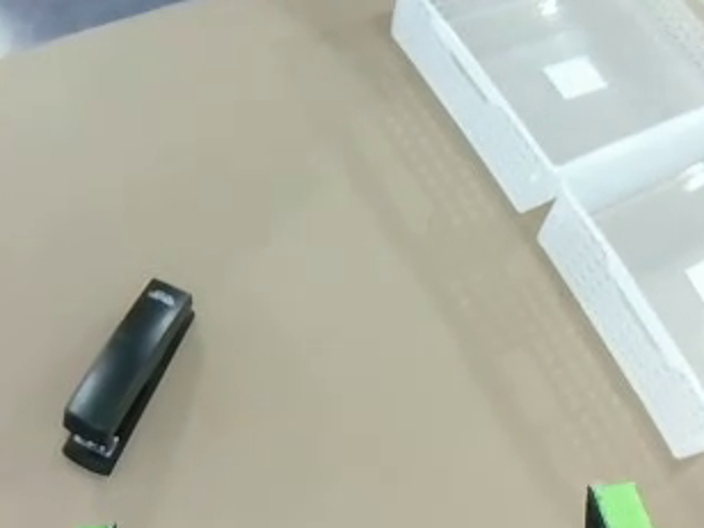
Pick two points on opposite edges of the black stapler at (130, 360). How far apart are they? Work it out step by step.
Physical span ≈ 12.1 cm
Opposite edges: (76, 463), (170, 286)
Apparent span = √((170 − 76)² + (463 − 286)²) = 200 px
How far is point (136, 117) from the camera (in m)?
0.60
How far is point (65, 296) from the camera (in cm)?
53.4
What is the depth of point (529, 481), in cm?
51.4
